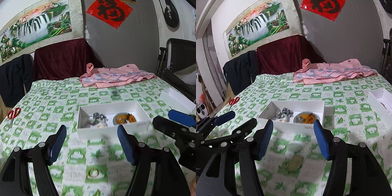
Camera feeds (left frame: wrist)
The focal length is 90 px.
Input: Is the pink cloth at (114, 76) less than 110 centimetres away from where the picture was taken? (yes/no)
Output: Yes.
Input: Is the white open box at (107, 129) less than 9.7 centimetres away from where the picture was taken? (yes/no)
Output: No.
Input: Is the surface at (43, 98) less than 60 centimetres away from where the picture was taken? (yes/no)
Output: Yes.
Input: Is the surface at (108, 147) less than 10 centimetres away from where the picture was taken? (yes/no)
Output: No.
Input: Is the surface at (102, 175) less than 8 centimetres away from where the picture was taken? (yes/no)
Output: No.
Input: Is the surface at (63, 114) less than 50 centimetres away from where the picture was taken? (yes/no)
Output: Yes.
